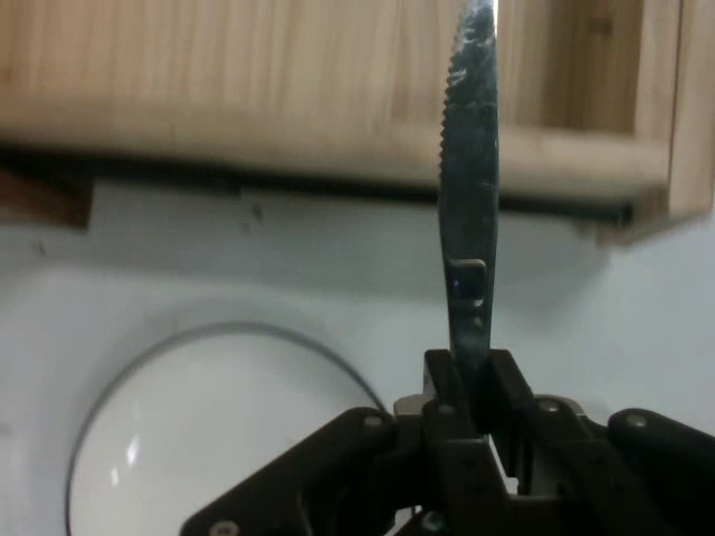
* **straight-line distance the plate at (212, 424) to the serrated blade at (469, 169):** 0.247 m
* **Euclidean the surface at (512, 395)–the surface at (658, 405):** 0.239 m
* **the plate at (212, 424) depth value:** 0.362 m
* **the surface at (329, 357) to the surface at (534, 343) straight line:** 0.108 m
* **more remote of the surface at (153, 433) and the surface at (512, 395):** the surface at (153, 433)
* **distance from camera to the serrated blade at (469, 169):** 0.167 m
* **the surface at (329, 188) z distance from camera:** 0.327 m
* **lens-to-surface at (658, 405) distance:** 0.348 m
